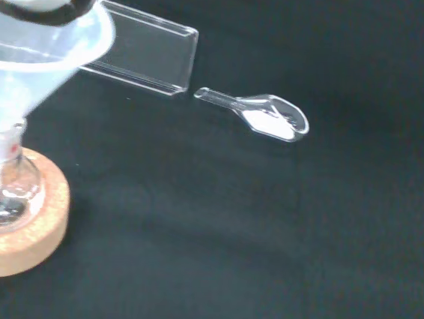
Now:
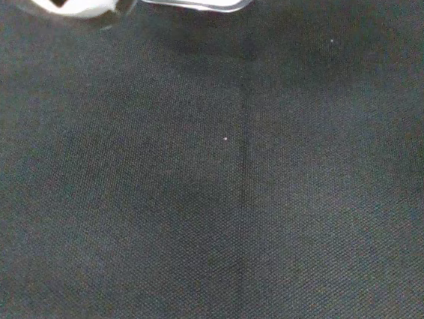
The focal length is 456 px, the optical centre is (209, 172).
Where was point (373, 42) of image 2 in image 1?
[346, 160]
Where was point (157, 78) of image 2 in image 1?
[265, 159]
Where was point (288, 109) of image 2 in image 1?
[316, 180]
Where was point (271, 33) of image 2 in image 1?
[307, 149]
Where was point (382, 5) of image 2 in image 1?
[348, 146]
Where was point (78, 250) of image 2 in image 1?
[246, 219]
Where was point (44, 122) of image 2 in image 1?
[224, 169]
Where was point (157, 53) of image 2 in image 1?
[263, 149]
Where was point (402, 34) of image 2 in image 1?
[356, 159]
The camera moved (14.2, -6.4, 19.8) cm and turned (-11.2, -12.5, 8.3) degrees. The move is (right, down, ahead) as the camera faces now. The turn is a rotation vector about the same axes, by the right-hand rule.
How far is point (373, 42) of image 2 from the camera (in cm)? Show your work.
Same point in image 1: (346, 160)
Lens distortion: small
Corrected for the turn = (346, 160) rotated by (11.2, 12.5, -8.3) degrees = (460, 33)
Parallax in x = 460 − 373 = 87 px
Pixels from centre = 460 − 209 = 251 px
Depth = (focal length × move right − pixels from centre × move ahead) ÷ parallax = (456 × 14.2 − 251 × 19.8) ÷ 87 = (6475.2 − 4969.8) ÷ 87 = 1505.4 ÷ 87 = 17.3 cm
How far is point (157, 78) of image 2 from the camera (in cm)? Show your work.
Same point in image 1: (265, 159)
Lens distortion: small
Corrected for the turn = (265, 159) rotated by (11.2, 12.5, -8.3) degrees = (364, 49)
Parallax in x = 364 − 157 = 207 px
Pixels from centre = 364 − 209 = 155 px
Depth = (focal length × move right − pixels from centre × move ahead) ÷ parallax = (456 × 14.2 − 155 × 19.8) ÷ 207 = (6475.2 − 3069) ÷ 207 = 3406.2 ÷ 207 = 16.5 cm
